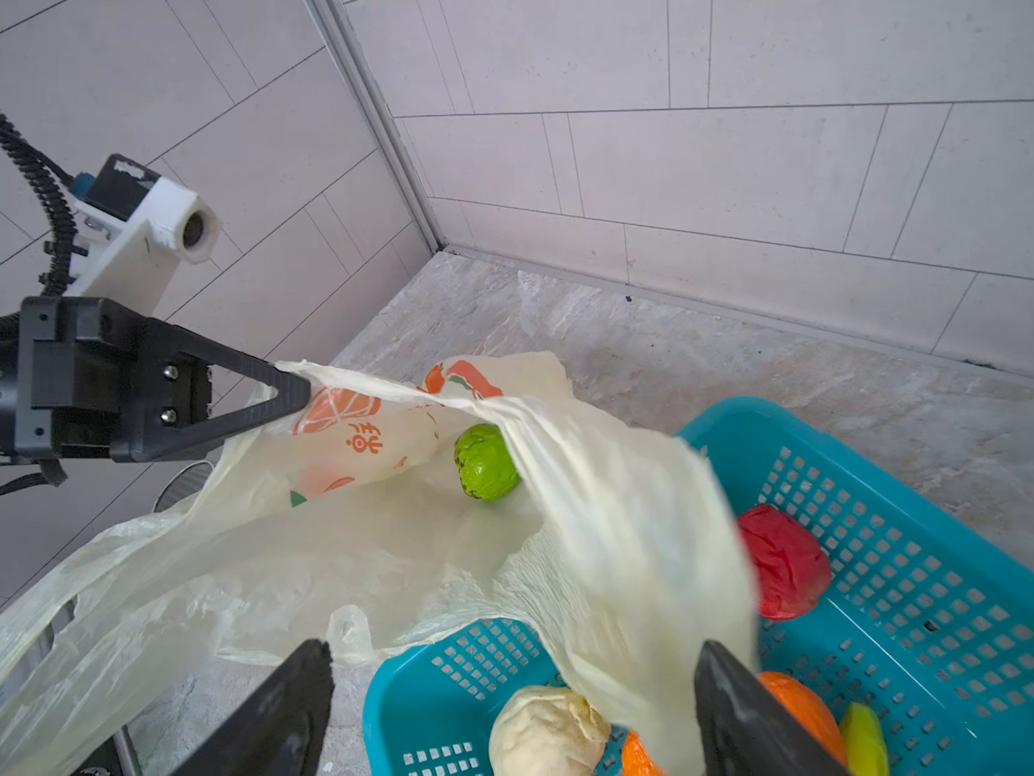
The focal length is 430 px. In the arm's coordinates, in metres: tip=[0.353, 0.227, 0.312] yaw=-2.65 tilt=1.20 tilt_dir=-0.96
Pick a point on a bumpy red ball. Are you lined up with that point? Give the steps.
Bumpy red ball: pixel (785, 562)
Where the gripper would land if it went straight down: (628, 760)
Gap right in the picture ≈ 0.125 m
Gap up in the picture ≈ 0.093 m
Picture right, in the arm's axes = (cos(yaw), sin(yaw)) = (cos(-2.65), sin(-2.65)) = (-0.882, -0.472)
Picture up, in the arm's axes = (-sin(yaw), cos(yaw)) = (0.472, -0.882)
Move = gap right × picture right + gap up × picture up = 0.125 × (-0.882, -0.472) + 0.093 × (0.472, -0.882) = (-0.066, -0.141) m
Target = tip + move = (0.353, 0.227) + (-0.066, -0.141) = (0.287, 0.086) m
Length of the move = √((-0.066)² + (-0.141)²) = 0.156 m
Lined up (within 0.02 m)? 0.156 ≥ 0.02, so no
